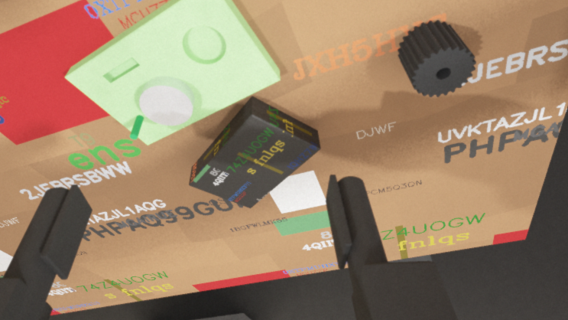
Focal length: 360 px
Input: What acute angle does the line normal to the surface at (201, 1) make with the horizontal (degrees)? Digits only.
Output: 90
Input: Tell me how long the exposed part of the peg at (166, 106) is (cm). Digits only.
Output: 0.8
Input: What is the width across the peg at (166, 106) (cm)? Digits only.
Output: 2.6
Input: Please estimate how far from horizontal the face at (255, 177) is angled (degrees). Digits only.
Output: 0
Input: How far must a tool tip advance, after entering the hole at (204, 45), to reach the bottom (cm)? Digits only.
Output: 0.4
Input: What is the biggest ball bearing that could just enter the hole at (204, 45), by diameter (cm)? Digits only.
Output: 2.0
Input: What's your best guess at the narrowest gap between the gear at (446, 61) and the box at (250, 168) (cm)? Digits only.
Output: 6.0
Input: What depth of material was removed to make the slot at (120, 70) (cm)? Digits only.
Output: 0.4
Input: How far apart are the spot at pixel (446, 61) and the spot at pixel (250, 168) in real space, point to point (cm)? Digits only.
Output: 11.7
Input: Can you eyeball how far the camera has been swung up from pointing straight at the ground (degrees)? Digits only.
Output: 49
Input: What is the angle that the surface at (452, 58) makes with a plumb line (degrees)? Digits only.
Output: 90
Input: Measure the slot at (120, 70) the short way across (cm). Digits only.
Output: 0.5
